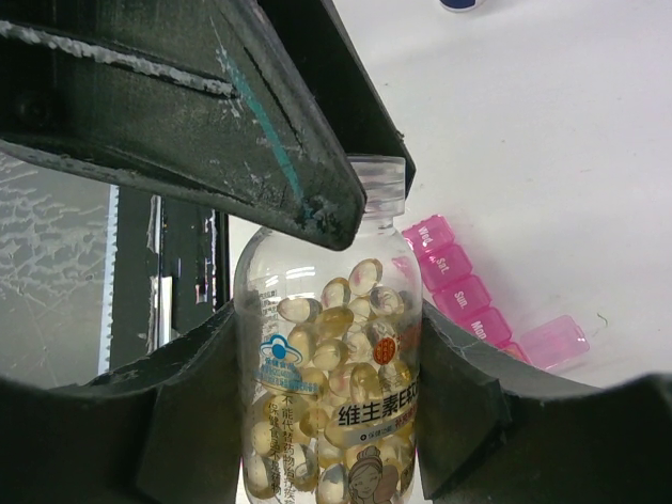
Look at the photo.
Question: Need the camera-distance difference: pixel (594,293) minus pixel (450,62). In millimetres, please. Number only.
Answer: -84

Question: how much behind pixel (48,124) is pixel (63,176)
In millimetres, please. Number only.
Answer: 390

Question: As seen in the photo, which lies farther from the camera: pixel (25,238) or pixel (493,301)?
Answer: pixel (25,238)

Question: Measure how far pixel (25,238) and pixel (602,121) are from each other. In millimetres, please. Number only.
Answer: 599

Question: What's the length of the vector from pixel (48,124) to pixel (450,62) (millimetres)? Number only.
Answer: 391

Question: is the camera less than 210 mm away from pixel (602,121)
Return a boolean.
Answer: False

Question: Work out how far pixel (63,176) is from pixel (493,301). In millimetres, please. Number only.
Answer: 483

